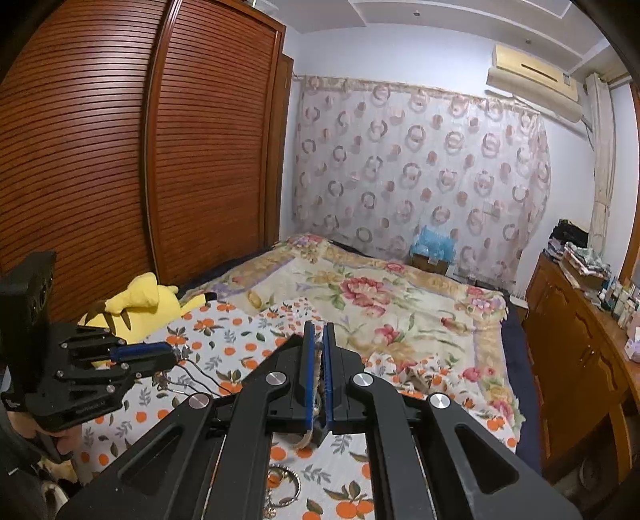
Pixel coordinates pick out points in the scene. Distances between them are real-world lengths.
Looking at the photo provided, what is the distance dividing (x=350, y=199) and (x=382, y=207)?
29.6 centimetres

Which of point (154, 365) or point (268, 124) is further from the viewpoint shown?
point (268, 124)

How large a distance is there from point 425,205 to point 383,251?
0.559m

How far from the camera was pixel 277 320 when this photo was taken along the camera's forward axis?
87.8 centimetres

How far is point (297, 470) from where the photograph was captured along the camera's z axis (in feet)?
0.766

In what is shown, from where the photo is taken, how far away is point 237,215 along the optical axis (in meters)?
1.229

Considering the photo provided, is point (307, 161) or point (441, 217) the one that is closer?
point (441, 217)

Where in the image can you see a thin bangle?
(286,486)

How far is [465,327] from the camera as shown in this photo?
94.9 centimetres

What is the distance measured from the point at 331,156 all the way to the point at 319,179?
0.241 m

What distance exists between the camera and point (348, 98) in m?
1.755

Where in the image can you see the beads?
(317,384)

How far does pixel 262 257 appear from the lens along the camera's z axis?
1.299m

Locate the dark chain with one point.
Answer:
(200, 378)

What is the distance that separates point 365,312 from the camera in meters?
1.017

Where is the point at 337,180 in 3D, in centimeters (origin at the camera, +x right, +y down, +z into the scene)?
(17.0, -79.4, 209.4)

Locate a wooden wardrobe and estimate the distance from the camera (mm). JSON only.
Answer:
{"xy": [120, 160], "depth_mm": 600}

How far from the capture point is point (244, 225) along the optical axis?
1.303 m

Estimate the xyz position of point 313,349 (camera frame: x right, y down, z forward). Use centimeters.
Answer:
(-0.2, 3.3, 10.0)

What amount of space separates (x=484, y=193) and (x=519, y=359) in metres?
1.366

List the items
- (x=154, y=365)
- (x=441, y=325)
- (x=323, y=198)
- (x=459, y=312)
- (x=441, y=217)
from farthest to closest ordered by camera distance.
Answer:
1. (x=323, y=198)
2. (x=441, y=217)
3. (x=459, y=312)
4. (x=441, y=325)
5. (x=154, y=365)
